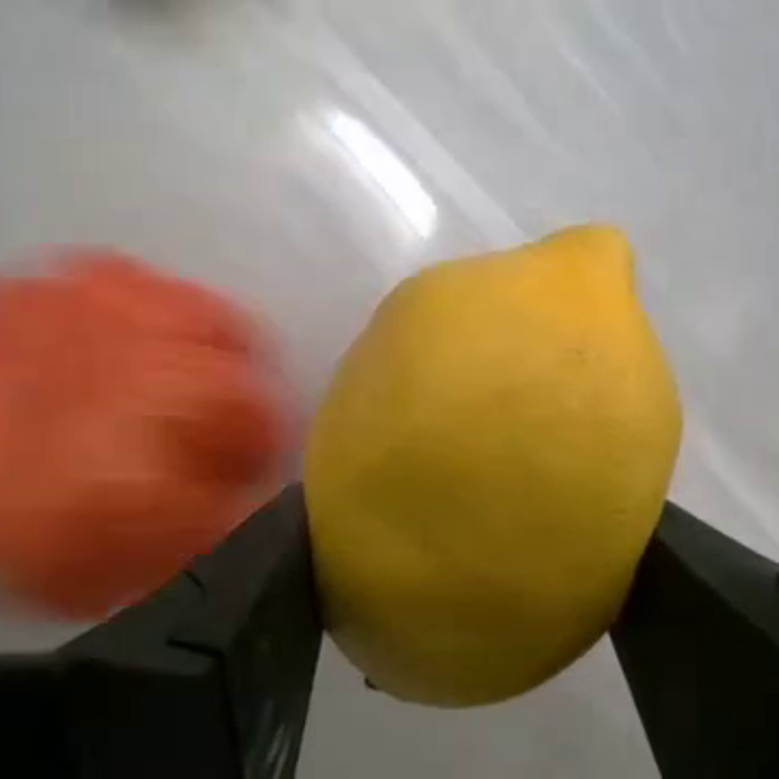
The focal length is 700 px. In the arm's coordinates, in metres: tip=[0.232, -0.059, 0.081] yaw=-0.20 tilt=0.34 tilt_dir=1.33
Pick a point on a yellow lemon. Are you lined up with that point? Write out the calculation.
Yellow lemon: at (494, 468)
Where the gripper would land: (454, 511)
Offset right in the picture: about 0.001 m
Offset up in the picture: about 0.011 m
Picture right, in the arm's axes = (cos(yaw), sin(yaw)) = (cos(-0.20), sin(-0.20)) = (0.980, -0.199)
Picture up, in the arm's axes = (-sin(yaw), cos(yaw)) = (0.199, 0.980)
Move = offset right * picture right + offset up * picture up = 0.001 * (0.980, -0.199) + 0.011 * (0.199, 0.980) = (0.003, 0.011) m
New position = tip + move = (0.232, -0.059) + (0.003, 0.011) = (0.235, -0.048) m
Length of the move = sqrt(0.003^2 + 0.011^2) = 0.011 m
Lined up (within 0.02 m)? 0.011 < 0.02, so yes
